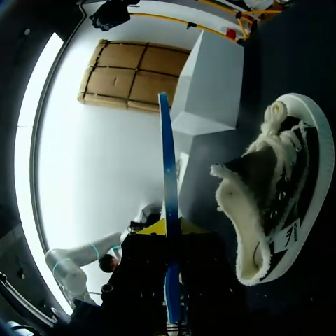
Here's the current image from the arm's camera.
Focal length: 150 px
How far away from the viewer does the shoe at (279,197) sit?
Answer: 9.7cm.
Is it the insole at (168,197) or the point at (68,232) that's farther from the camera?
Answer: The point at (68,232).
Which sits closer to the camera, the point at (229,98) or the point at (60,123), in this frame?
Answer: The point at (229,98).
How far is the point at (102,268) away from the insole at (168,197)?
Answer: 127.7cm.
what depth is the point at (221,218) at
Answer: 32.6cm.
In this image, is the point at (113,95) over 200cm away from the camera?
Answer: No.
